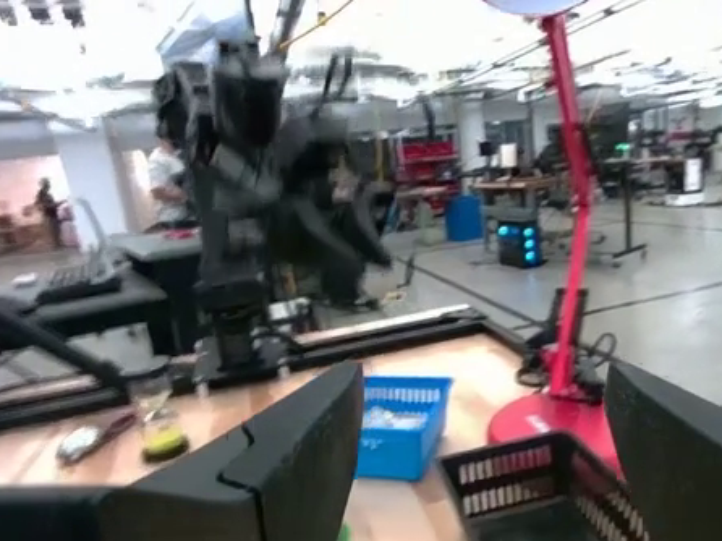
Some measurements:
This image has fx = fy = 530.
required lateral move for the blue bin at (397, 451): left
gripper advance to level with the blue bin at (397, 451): 0.28 meters
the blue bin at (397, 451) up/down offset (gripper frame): 0.23 meters down
